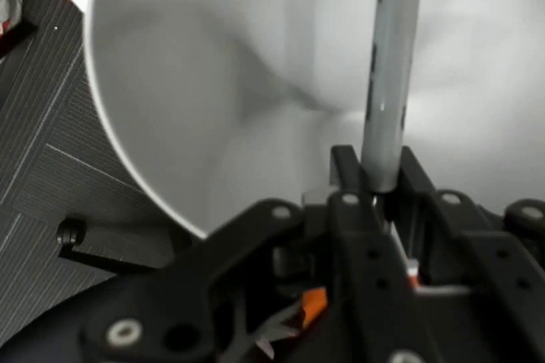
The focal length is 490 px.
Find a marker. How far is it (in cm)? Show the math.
Location: (396, 31)
Edges: (373, 35), (414, 40)
Apparent span = √((414 - 373)² + (40 - 35)²) = 41 px
Physical span ≈ 1.1 cm
Distance = focal length · physical span / apparent span = 490 · 1.1 / 41 = 13.1 cm
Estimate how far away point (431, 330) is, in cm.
8.6
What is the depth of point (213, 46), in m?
0.19
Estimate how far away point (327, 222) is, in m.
0.12
